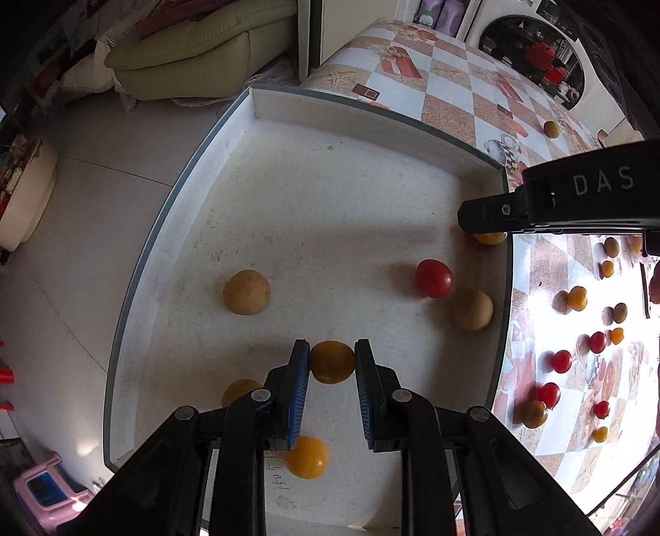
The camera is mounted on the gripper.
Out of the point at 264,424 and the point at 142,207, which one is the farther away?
point at 142,207
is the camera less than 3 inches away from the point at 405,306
no
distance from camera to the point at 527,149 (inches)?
8.3
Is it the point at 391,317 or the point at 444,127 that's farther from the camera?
point at 444,127
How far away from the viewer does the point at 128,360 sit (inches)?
4.4
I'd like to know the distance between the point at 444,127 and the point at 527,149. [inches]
5.0
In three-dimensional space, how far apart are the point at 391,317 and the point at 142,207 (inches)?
41.6
